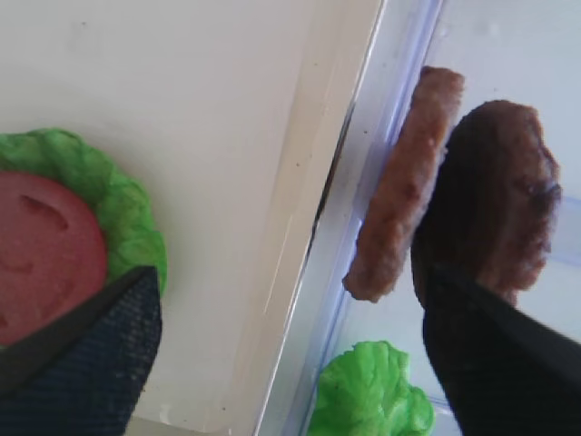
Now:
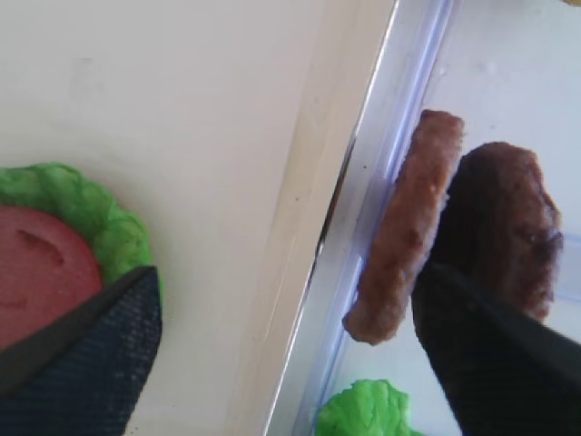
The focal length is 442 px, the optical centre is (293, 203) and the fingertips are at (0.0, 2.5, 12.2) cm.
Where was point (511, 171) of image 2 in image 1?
[511, 126]
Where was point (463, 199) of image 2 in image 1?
[462, 159]
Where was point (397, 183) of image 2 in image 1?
[396, 143]
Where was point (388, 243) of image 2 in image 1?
[386, 197]
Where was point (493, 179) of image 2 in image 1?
[492, 136]
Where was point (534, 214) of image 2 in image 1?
[532, 167]
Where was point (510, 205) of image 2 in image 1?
[509, 159]
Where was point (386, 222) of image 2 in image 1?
[384, 176]
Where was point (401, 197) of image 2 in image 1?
[400, 151]
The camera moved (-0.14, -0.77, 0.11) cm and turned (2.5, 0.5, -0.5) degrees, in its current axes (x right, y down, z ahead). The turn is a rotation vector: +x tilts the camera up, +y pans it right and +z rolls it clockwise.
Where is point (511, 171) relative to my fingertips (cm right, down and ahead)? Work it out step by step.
Same point in image 1: (511, 126)
Lens distortion: small
Without the rotation = (511, 126) rotated by (-2.5, -0.5, 0.5) degrees = (505, 148)
Parallax in y = 148 - 171 = -23 px
Pixels from centre = 148 - 203 = -55 px
Depth = (focal length × move down - pixels from centre × move ahead) / parallax = (442 × (-0.77) - (-55) × 0.11) / (-23) = (-340.34 - (-6.05)) / (-23) = -334.29 / (-23) = 14.5 cm
Right of the camera = (x - centre x) × depth / focal length = (511 - 293) × 14.5 / 442 = 7.2 cm
Down from the camera = (y - centre y) × depth / focal length = (171 - 203) × 14.5 / 442 = -1.0 cm
From the fingertips = (right, down, depth) - fingertips = (7.2, -1.0, 14.5) - (0.0, 2.5, 12.2) = (7.2, -3.5, 2.3) cm
Between the fingers? no
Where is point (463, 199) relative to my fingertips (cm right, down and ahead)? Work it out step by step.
Same point in image 1: (462, 159)
Lens distortion: small
Without the rotation = (462, 159) rotated by (-2.5, -0.5, 0.5) degrees = (457, 180)
Parallax in y = 180 - 199 = -19 px
Pixels from centre = 180 - 203 = -23 px
Depth = (focal length × move down - pixels from centre × move ahead) / parallax = (442 × (-0.77) - (-23) × 0.11) / (-19) = (-340.34 - (-2.53)) / (-19) = -337.81 / (-19) = 17.8 cm
Right of the camera = (x - centre x) × depth / focal length = (463 - 293) × 17.8 / 442 = 6.8 cm
Down from the camera = (y - centre y) × depth / focal length = (199 - 203) × 17.8 / 442 = -0.2 cm
From the fingertips = (right, down, depth) - fingertips = (6.8, -0.2, 17.8) - (0.0, 2.5, 12.2) = (6.8, -2.7, 5.6) cm
Between the fingers? no
